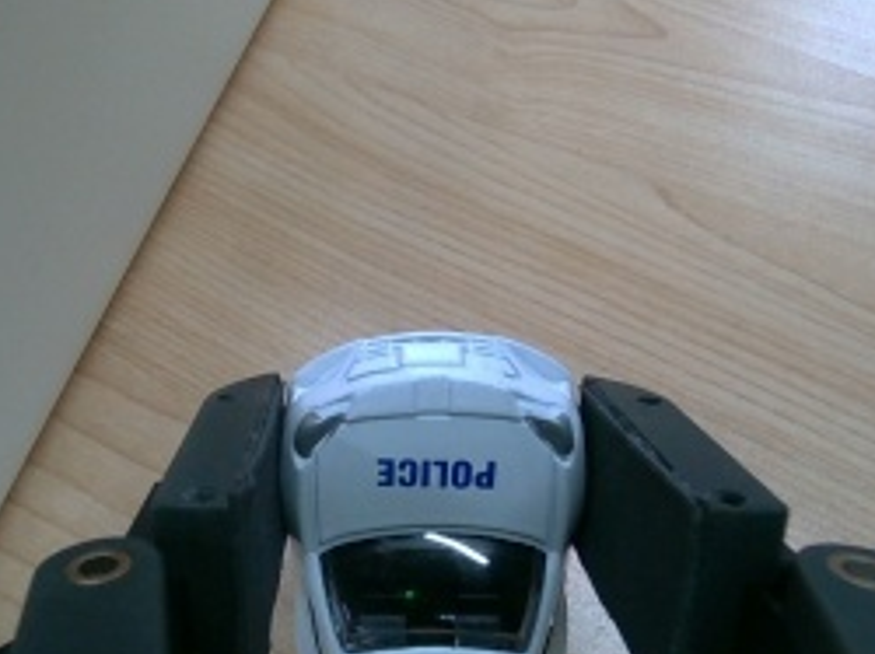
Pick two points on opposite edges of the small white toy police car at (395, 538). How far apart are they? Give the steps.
Physical size ≈ 3.3 cm
Edges: (299, 538), (568, 538)
Size in pixels = 568 - 299 = 269 px
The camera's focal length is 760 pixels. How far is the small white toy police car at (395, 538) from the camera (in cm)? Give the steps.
Distance from the camera = focal length × physical size / size in pixels = 760 × 3.3 / 269 = 9.3 cm
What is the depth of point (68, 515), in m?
0.154
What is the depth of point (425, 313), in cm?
16.7
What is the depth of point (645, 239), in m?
0.171
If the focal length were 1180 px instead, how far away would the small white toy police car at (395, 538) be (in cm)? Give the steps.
Distance from the camera = focal length × physical size / size in pixels = 1180 × 3.3 / 269 = 14.5 cm
